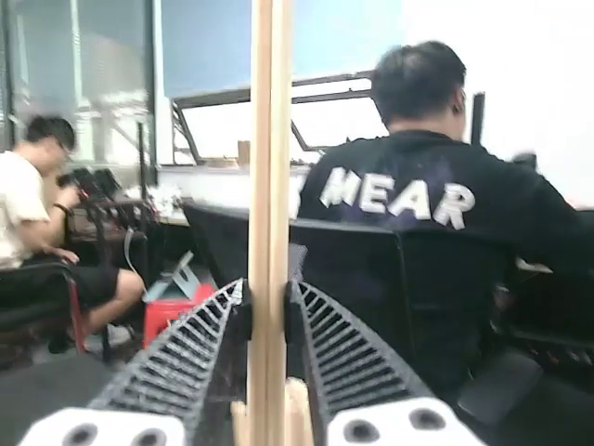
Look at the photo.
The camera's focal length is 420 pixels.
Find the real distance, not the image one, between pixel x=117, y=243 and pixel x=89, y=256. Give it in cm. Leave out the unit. 12
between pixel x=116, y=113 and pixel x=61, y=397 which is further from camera pixel x=116, y=113
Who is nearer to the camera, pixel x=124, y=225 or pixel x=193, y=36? pixel x=124, y=225
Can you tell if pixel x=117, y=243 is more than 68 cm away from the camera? Yes
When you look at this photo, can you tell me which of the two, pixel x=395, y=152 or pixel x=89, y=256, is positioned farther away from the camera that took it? pixel x=89, y=256
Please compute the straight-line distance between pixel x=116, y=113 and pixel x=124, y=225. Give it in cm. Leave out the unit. 128
